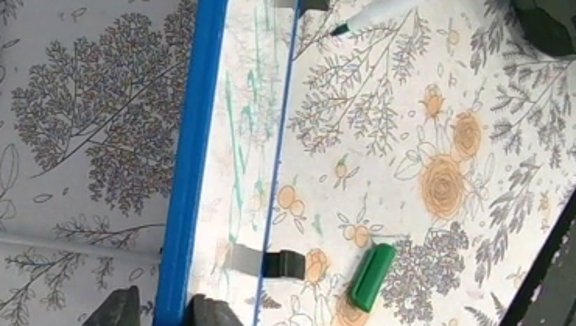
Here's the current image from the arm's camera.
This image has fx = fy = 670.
The estimated depth of the spot at (542, 5) from the camera is 0.487 meters.
Given the spot at (449, 83) and the spot at (209, 63), the farther one from the lens is the spot at (449, 83).
In this image, the depth of the spot at (525, 5) is roughly 0.497 meters.
The segment joining the spot at (449, 83) and the spot at (534, 278) has a length of 0.164 meters.
The distance from the camera to the spot at (519, 181) minus the distance to the spot at (223, 94) comes out to 0.364 meters.
The real-world distance between the spot at (223, 94) and the spot at (542, 5) is approximately 0.397 meters.
The scene depth at the spot at (534, 278) is 0.517 meters.
